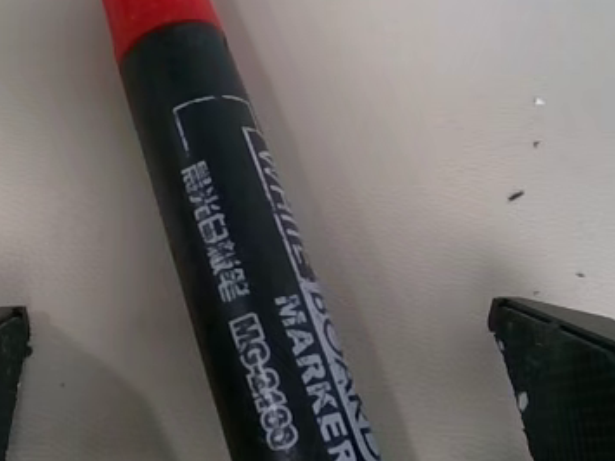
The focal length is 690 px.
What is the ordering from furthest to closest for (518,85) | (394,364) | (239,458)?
(518,85) → (394,364) → (239,458)

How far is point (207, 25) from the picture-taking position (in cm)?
10.4

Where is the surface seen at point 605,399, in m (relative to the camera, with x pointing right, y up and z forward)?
(0.032, -0.018, 0.078)

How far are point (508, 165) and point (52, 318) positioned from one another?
3.06 inches

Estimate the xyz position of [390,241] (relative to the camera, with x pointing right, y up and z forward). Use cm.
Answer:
(1.3, -0.2, 11.1)

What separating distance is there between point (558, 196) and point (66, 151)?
8.1 centimetres

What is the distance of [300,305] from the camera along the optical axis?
0.088 m

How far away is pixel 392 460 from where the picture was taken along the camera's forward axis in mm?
99

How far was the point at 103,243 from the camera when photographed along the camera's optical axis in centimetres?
10.5

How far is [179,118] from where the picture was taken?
96mm

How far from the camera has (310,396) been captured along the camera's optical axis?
0.273 feet

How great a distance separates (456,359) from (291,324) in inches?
1.24

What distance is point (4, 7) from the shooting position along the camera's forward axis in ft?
0.386

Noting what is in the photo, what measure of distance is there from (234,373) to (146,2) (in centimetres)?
5.8

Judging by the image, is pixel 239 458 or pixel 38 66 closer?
pixel 239 458

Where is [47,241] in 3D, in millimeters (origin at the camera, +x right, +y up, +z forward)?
(-41, -2, 103)

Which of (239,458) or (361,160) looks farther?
(361,160)

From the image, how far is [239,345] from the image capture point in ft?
0.279

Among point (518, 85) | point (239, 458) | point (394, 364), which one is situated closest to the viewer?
point (239, 458)

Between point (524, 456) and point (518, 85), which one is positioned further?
point (518, 85)

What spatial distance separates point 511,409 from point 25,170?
84mm

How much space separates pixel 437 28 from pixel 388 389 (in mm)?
65

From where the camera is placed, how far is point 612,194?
0.120 metres
